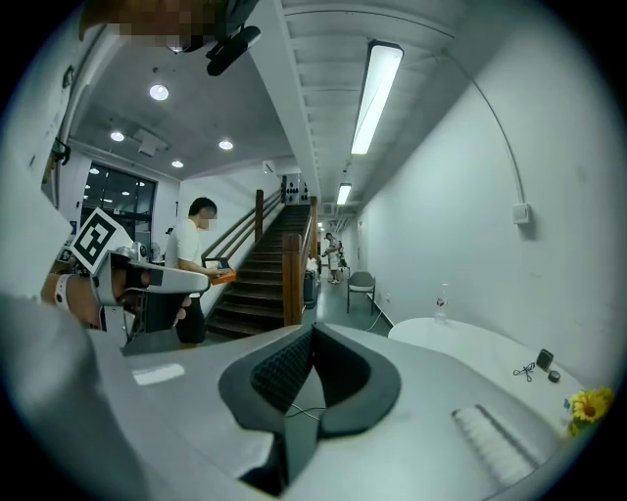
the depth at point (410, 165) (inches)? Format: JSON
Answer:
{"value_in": 52.8}
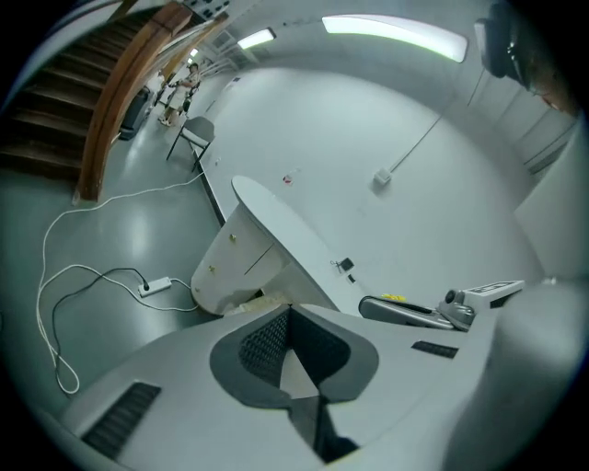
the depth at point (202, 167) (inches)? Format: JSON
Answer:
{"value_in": 74.7}
